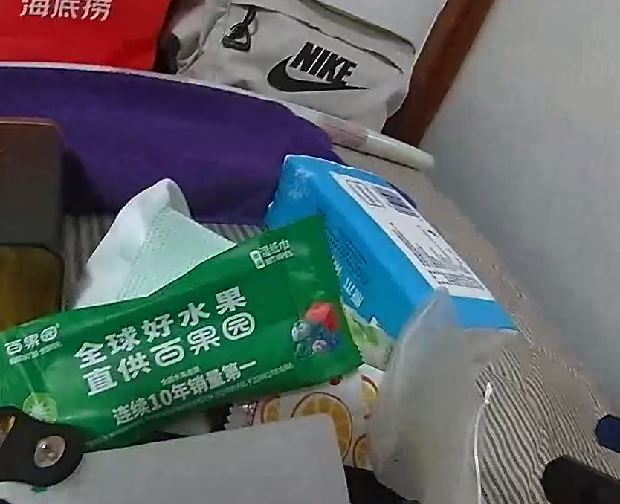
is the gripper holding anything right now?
No, the dark parts at the bottom corners don't appear to be gripping anything.
Next, the distance between the green plastic wet-wipe pack @ (173,349) and the spot at (440,64). [inches] Roughly is fine. Leave out the unit.
32
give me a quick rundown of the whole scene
A cluttered pile sits on a striped fabric surface, with a green packet with Chinese text, a blue carton with a white label, a pale green and white item and a translucent plastic piece. Behind it are a purple cloth-like area, a red item with white Chinese characters and a light-coloured Nike bag. A plain pale wall is on the right.
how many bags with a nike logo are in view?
There is one, at the top of the photo.
